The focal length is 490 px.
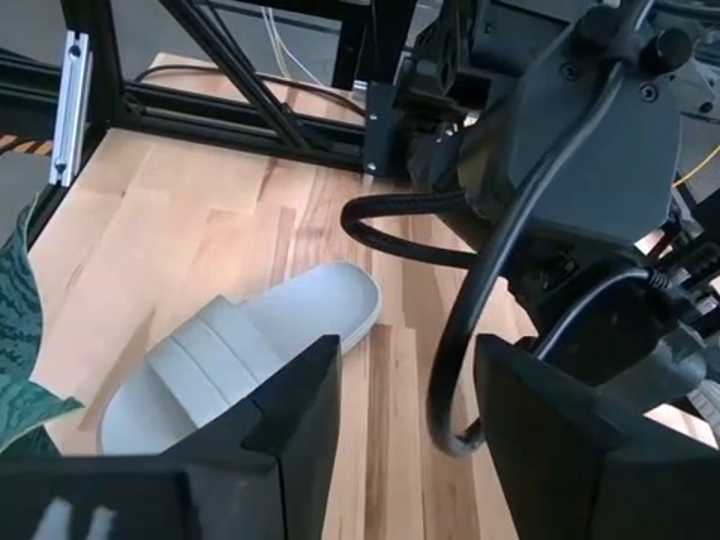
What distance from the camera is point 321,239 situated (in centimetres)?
52.8

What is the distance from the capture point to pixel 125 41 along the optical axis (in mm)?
645

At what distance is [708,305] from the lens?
20.2cm

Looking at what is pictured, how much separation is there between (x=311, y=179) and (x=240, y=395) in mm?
321

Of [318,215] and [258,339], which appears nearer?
[258,339]

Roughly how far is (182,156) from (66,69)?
0.456 feet

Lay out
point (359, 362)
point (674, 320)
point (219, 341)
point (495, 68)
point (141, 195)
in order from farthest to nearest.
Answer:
point (141, 195), point (359, 362), point (219, 341), point (495, 68), point (674, 320)

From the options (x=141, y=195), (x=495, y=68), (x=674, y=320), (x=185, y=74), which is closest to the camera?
(x=674, y=320)

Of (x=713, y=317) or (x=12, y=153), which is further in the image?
(x=12, y=153)

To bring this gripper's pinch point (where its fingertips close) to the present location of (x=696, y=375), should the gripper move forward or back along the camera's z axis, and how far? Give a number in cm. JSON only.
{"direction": "forward", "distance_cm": 8.4}

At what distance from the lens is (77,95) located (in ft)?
1.67

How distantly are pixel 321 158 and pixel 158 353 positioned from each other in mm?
332

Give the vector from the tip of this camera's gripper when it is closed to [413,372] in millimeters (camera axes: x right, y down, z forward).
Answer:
(36, 75, 332)

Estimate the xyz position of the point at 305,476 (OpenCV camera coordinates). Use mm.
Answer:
(-8, 30, 70)

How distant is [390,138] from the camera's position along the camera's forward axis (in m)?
0.62

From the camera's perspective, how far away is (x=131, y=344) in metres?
0.41

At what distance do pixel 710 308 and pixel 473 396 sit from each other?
0.26 m

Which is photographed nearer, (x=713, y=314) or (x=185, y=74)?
(x=713, y=314)

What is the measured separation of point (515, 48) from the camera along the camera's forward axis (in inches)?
8.78

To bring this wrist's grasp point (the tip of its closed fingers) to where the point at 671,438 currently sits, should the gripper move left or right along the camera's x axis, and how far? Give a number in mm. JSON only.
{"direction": "right", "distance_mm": 27}

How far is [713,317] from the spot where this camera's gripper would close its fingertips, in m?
0.17

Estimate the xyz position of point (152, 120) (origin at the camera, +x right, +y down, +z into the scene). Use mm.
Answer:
(-249, -179, 585)

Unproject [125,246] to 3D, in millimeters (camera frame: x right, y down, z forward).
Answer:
(-226, -22, 471)

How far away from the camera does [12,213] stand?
0.47m

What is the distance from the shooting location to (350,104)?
717mm

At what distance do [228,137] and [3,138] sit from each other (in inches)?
9.57

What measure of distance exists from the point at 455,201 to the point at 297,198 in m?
0.39
